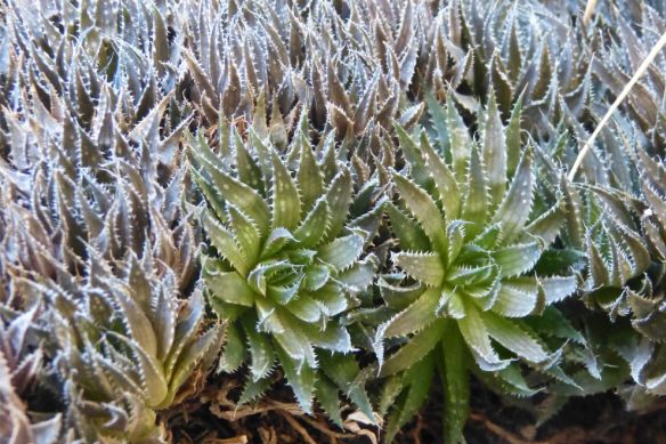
[request] How far back from the lens is the clump of succulents @ (285, 263)?
[reply] about 15.9 inches
[request] how far apart the clump of succulents @ (285, 263) and the point at (492, 182)
[reply] about 3.2 inches
[request] Camera distance of the point at (524, 86)?
[reply] about 18.9 inches
[request] depth from camera for the point at (492, 245)
[reply] about 16.7 inches
[request] What's the z-distance of the point at (492, 182) from the camera?
[reply] about 17.0 inches
[request] Tell me the distance from the viewpoint to the point at (631, 252).
[reply] about 16.6 inches
